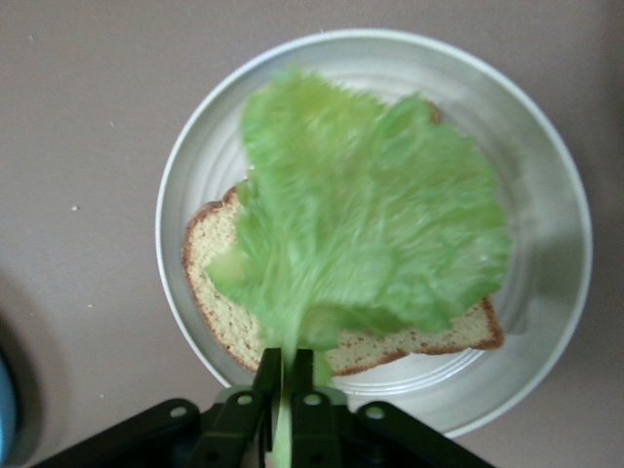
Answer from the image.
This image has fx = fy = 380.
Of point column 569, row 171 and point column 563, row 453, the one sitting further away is point column 563, row 453.
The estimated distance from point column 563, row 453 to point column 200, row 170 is 24 centimeters.
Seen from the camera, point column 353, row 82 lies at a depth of 17 centimeters.
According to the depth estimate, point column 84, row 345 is 26 centimeters from the camera.
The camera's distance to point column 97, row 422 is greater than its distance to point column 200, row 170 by 9 centimeters.
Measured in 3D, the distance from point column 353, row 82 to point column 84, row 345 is 25 centimeters.
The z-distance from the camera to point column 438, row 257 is 14 centimeters.
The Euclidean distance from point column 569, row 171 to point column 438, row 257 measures 6 centimeters.
